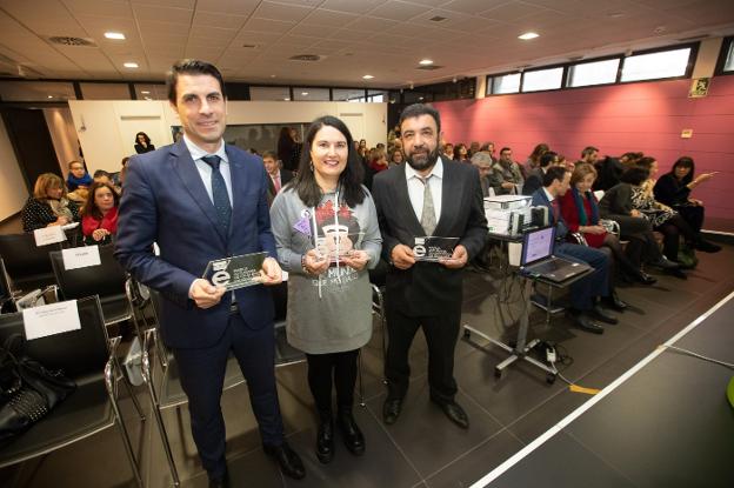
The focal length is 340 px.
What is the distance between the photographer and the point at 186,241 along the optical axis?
4.31 feet

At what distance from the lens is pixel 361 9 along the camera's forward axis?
4.29 m

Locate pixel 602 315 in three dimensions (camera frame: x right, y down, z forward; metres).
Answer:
(2.37, 0.72, 3.38)

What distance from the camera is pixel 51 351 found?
1.82m

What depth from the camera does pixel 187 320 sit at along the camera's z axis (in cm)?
139

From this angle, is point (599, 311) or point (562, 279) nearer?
point (562, 279)

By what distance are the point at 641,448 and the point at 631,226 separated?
174 inches

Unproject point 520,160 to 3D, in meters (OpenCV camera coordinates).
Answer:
(4.34, -2.36, 9.50)

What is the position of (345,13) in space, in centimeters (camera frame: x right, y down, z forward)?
(-28, -302, 440)

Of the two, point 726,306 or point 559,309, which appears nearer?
point 726,306

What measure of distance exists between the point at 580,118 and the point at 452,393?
322 inches

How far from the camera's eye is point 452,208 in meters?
1.79

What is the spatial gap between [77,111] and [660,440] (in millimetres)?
10850

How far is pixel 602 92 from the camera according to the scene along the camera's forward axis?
7.41 meters

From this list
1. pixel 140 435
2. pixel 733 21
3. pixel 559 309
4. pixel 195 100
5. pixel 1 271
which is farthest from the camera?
pixel 733 21

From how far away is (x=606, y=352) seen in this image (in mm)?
2926

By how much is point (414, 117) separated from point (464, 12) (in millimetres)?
3791

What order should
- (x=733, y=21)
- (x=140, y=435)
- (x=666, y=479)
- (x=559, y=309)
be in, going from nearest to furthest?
(x=666, y=479), (x=140, y=435), (x=559, y=309), (x=733, y=21)

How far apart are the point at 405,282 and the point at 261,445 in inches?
52.9

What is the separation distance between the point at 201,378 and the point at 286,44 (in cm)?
600

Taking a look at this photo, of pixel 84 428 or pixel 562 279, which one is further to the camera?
pixel 562 279

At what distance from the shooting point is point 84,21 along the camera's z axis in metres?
4.27

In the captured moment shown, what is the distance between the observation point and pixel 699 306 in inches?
143
